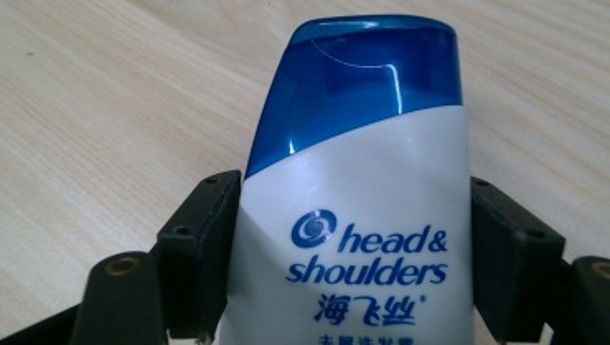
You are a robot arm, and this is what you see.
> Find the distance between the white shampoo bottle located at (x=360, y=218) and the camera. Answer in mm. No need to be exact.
75 millimeters
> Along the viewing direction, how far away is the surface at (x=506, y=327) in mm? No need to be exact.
72 millimeters
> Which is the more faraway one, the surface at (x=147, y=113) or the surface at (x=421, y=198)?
the surface at (x=147, y=113)
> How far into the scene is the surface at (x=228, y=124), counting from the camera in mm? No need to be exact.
139 millimeters
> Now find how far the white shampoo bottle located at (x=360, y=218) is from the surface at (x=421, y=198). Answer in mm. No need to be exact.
13 millimeters
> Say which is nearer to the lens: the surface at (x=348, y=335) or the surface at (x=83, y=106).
the surface at (x=348, y=335)
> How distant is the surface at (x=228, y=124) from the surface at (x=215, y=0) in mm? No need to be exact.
57 millimeters
